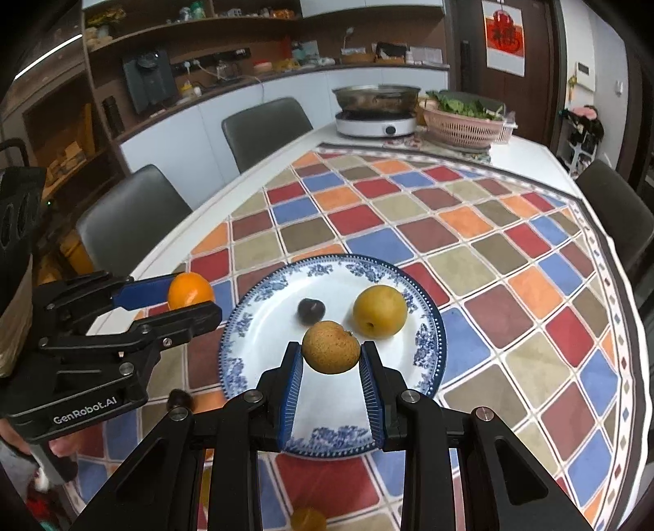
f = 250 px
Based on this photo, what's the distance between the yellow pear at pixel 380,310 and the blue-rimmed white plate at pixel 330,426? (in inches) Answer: 4 inches
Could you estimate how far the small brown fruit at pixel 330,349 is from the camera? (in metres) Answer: 0.11 metres
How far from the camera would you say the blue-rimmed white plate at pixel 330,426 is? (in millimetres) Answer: 178 millimetres
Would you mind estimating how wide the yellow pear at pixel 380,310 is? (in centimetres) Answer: 5 centimetres
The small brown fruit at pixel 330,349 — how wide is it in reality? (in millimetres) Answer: 26 millimetres
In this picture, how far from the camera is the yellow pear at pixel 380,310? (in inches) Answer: 8 inches
